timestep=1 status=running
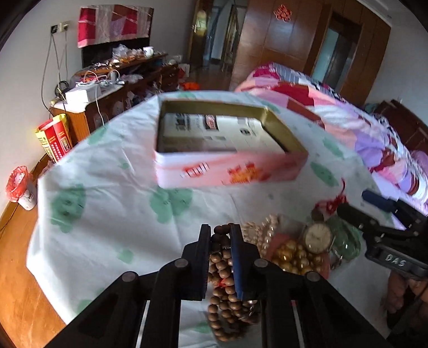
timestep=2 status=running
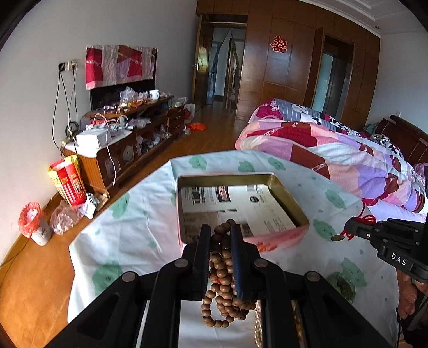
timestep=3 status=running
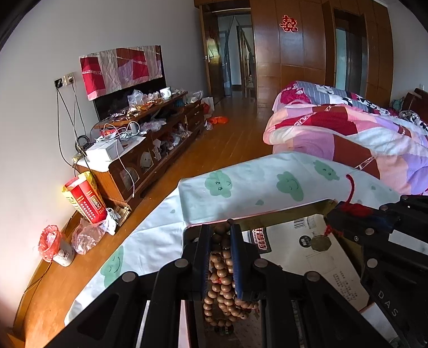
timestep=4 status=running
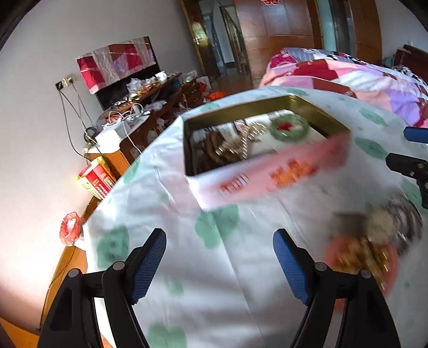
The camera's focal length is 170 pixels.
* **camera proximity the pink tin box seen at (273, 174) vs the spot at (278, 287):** the spot at (278, 287)
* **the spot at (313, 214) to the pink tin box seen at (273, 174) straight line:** 5.7 cm
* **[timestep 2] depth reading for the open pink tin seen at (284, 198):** 30.5 cm
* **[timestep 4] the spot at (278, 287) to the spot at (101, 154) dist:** 130.0 cm
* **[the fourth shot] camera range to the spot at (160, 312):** 9.9 cm
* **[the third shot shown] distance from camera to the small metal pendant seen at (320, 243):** 18.1 cm
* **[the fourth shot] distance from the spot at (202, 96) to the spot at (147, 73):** 79.3 cm
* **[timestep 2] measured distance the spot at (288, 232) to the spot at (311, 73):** 314.8 cm
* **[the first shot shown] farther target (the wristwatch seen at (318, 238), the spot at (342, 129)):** the spot at (342, 129)
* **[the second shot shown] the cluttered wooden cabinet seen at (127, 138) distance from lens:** 114.7 cm
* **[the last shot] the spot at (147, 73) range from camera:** 146.5 cm
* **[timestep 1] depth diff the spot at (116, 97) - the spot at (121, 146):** 78.9 cm
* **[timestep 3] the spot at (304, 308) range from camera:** 4.9 cm
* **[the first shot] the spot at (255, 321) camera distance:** 9.5 cm
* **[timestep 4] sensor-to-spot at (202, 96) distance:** 204.4 cm
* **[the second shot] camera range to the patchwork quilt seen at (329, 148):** 72.1 cm
